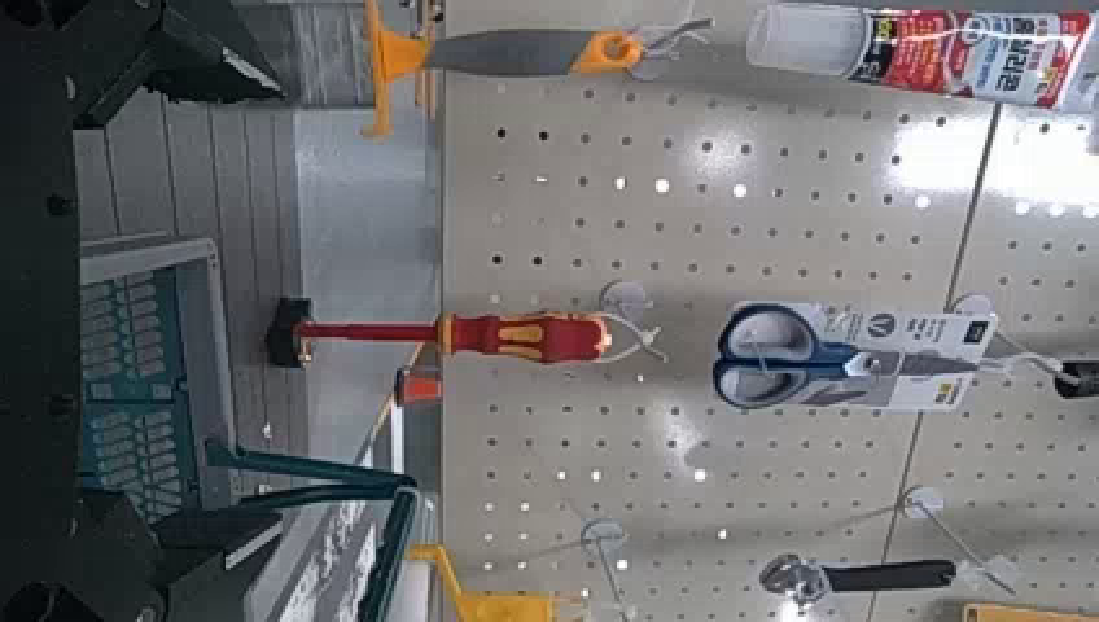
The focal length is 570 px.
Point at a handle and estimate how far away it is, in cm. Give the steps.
Location: (613, 53)
Opposite edges: (581, 51), (641, 51)
Size in the image = 641 − 581 = 60 px
Physical size ≈ 3.3 cm
Depth = focal length × physical size ÷ size in the image = 570 × 3.3 ÷ 60 = 31.4 cm
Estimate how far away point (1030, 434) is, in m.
0.48
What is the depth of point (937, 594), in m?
0.52
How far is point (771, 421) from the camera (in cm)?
45.8
